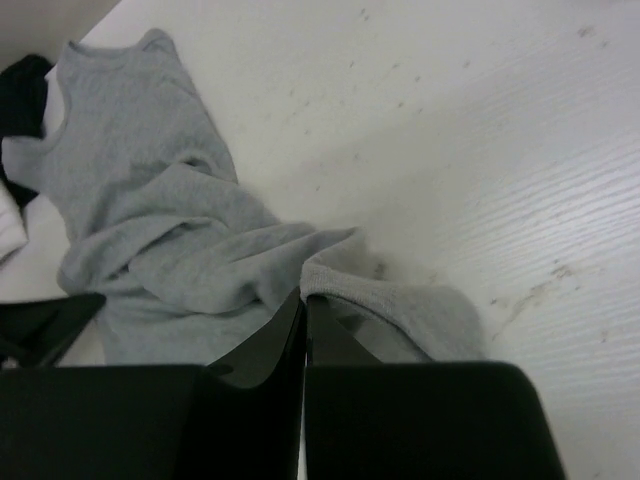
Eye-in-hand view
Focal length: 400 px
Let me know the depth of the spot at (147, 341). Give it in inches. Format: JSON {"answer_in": 12.8}
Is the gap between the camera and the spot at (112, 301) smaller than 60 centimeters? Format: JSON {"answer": true}
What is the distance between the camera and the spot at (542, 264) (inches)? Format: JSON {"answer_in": 7.9}
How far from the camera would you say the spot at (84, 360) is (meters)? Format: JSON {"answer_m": 0.379}
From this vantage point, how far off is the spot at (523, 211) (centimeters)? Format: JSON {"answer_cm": 21.0}
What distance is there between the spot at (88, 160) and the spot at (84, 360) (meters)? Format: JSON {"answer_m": 0.211}
